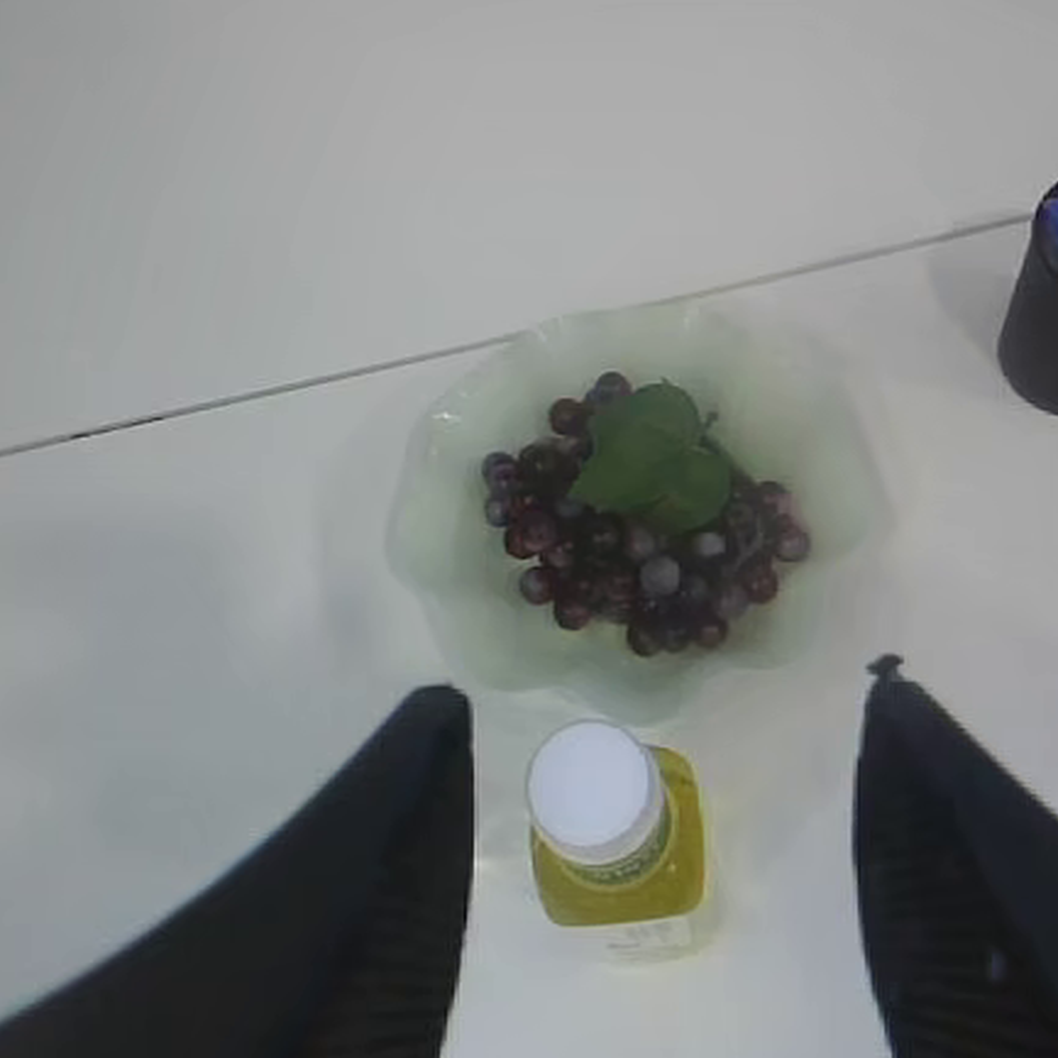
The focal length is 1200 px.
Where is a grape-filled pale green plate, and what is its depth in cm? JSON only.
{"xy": [773, 389], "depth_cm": 60.5}
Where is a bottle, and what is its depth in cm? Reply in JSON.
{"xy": [616, 800], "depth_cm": 35.5}
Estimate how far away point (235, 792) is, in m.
0.572
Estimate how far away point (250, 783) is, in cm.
57.3
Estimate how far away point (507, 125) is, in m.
0.758
